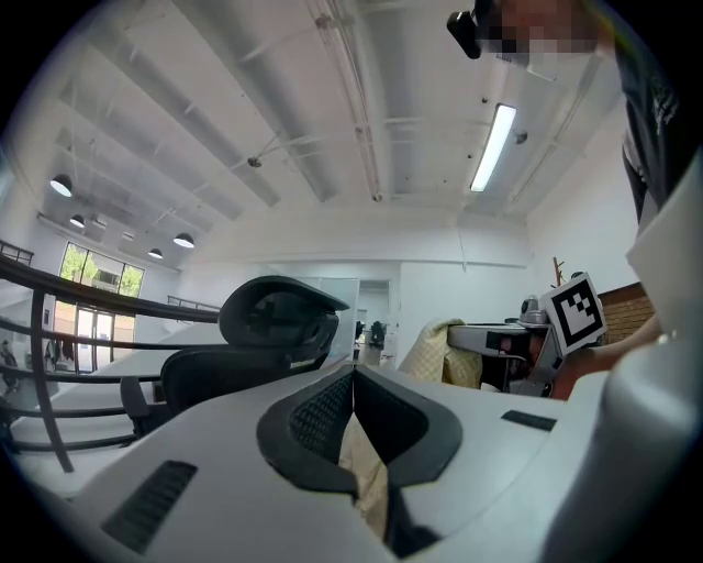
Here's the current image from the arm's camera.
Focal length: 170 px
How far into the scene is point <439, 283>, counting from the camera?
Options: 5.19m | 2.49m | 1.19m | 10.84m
2.49m
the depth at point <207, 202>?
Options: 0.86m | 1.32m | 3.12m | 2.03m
3.12m
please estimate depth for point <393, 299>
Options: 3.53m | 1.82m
3.53m
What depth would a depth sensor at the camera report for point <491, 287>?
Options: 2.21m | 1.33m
2.21m
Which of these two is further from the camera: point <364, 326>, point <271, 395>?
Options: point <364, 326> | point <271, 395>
point <364, 326>
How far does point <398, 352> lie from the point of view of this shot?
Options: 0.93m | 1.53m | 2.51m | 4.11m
2.51m
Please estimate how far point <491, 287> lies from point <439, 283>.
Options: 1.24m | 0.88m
0.88m
